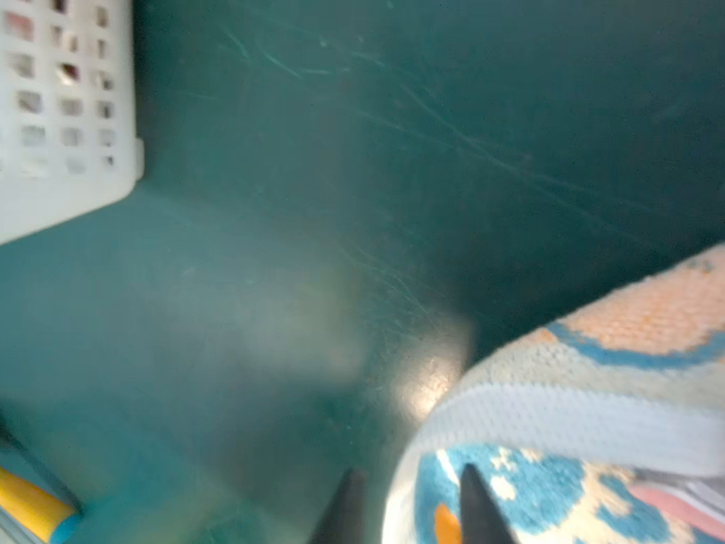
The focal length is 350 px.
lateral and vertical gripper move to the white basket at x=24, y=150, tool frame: 0.130 m to the left; 0.074 m up
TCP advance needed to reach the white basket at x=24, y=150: 0.068 m
